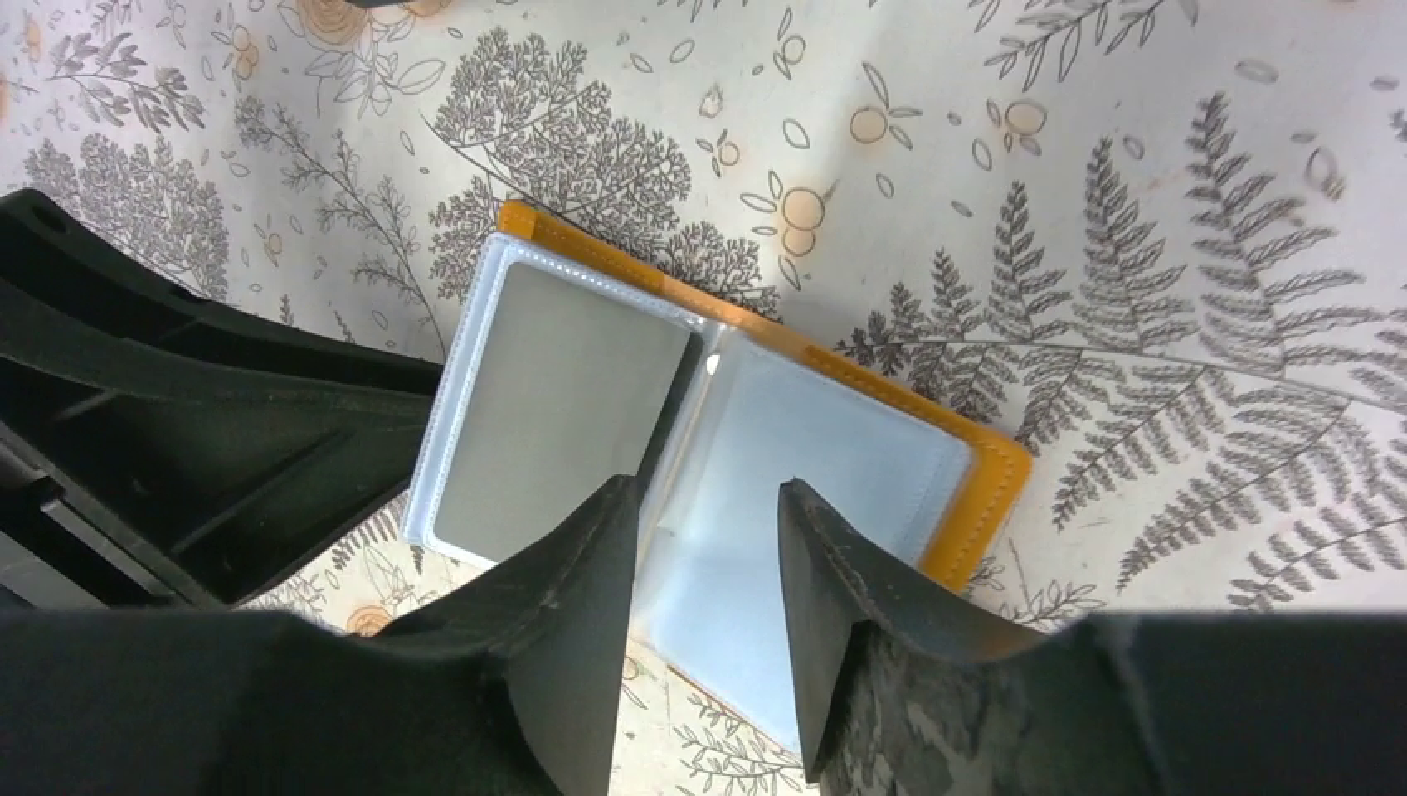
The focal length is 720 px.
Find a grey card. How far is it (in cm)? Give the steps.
Position in the image: (583, 357)
Edges: (470, 396), (639, 463)
Size in pixels = √((639 − 470)² + (463 − 396)²) = 182 px
Actual size ≈ 4.9 cm
Depth = focal length × actual size ÷ size in pixels = 720 × 4.9 ÷ 182 = 19.4 cm
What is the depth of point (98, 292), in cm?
18.1
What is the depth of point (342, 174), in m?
0.242
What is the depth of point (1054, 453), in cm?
16.1
